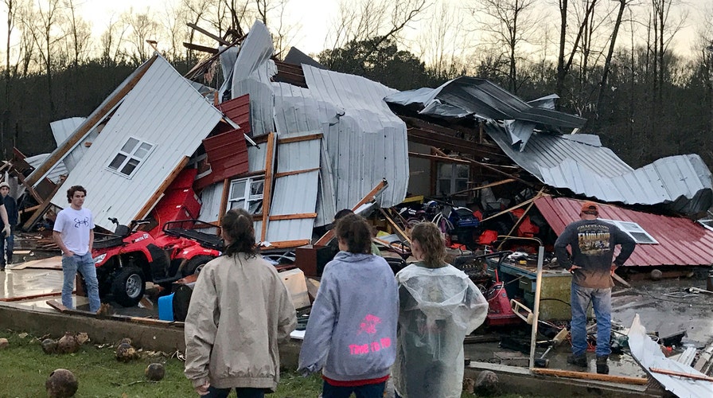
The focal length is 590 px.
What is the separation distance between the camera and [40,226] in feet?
61.8

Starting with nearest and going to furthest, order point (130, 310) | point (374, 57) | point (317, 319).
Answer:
point (317, 319), point (130, 310), point (374, 57)

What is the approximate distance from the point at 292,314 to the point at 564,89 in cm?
3065

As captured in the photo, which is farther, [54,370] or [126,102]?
[126,102]

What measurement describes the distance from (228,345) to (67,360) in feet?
12.0

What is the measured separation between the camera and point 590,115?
3172cm

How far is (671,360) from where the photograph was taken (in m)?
5.61

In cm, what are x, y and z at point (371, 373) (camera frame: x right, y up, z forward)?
(9, -102, 344)

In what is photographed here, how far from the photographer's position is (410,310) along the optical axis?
373cm

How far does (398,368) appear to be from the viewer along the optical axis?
3.83 metres

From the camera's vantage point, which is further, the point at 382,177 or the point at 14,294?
the point at 382,177

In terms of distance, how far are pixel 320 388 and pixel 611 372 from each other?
10.0 ft

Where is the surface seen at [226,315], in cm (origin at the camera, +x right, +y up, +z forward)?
(-73, -66, 332)

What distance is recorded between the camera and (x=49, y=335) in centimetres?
695

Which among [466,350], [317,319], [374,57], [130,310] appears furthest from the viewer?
[374,57]

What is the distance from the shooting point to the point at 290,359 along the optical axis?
5.96 meters

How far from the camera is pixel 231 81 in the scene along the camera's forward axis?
15.3 meters

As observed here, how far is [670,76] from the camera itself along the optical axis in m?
36.4

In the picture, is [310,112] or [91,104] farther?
[91,104]

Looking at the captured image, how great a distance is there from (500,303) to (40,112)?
3529 cm

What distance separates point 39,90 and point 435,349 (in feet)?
127

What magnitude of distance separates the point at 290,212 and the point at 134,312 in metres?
4.60

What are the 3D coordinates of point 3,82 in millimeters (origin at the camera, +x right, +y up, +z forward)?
(-21145, 6985, 35406)
